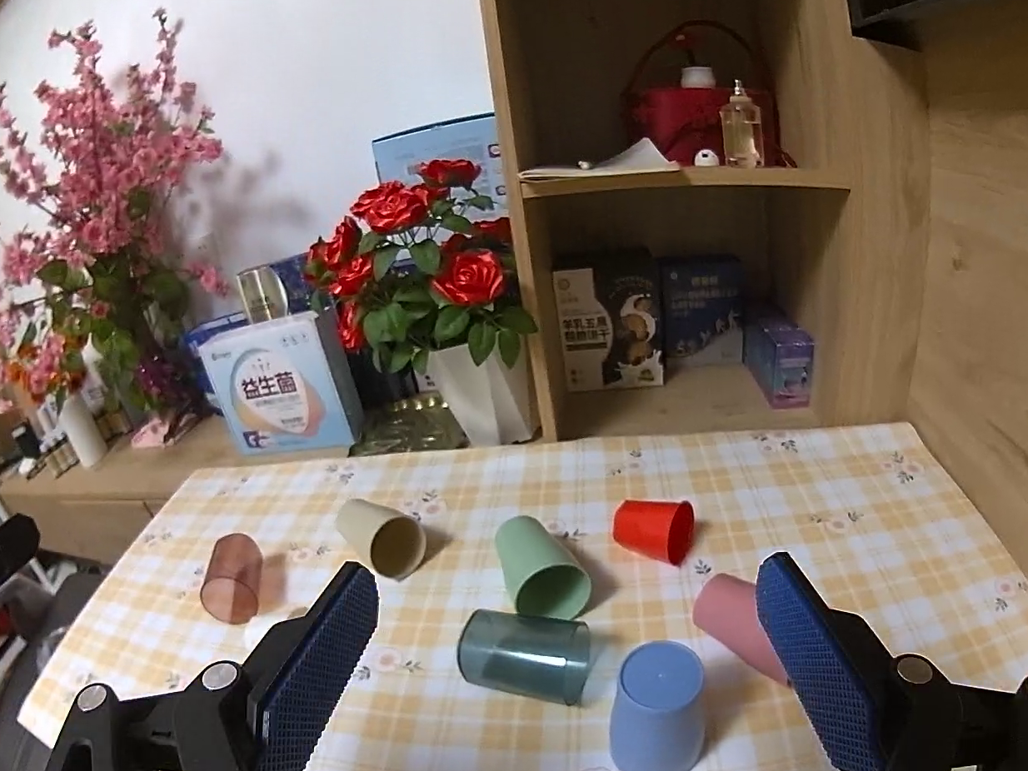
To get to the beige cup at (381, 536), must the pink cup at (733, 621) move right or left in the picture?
Left
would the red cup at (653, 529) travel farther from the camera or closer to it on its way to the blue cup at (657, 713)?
Closer
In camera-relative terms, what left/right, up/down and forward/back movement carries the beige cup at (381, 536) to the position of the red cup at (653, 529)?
28.3 centimetres to the right; 2.1 centimetres up; 5.3 centimetres back
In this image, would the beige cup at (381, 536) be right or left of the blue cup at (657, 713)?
Left
